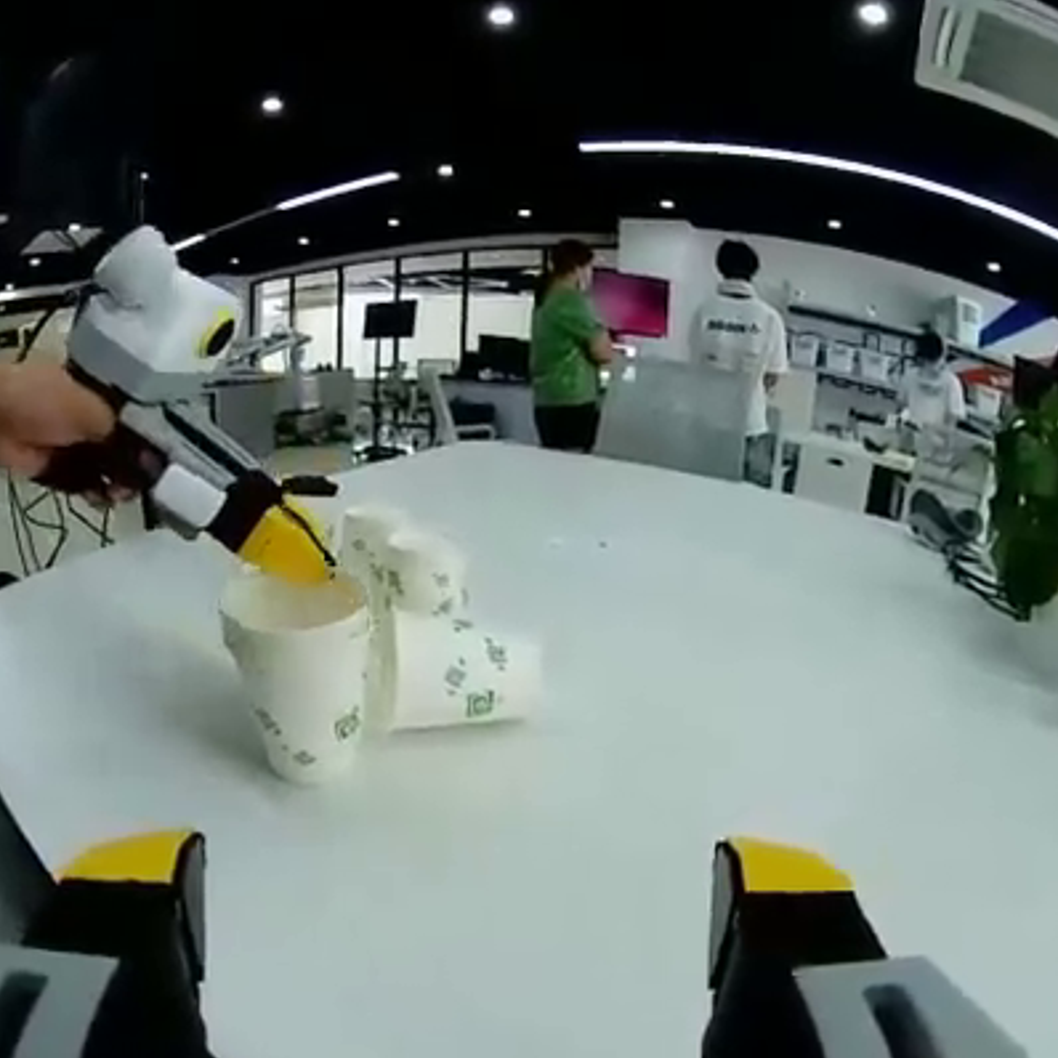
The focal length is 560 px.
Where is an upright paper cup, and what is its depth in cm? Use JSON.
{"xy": [299, 668], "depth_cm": 23.5}
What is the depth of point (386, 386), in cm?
465.7
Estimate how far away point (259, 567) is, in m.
0.262
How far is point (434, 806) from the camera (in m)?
0.258
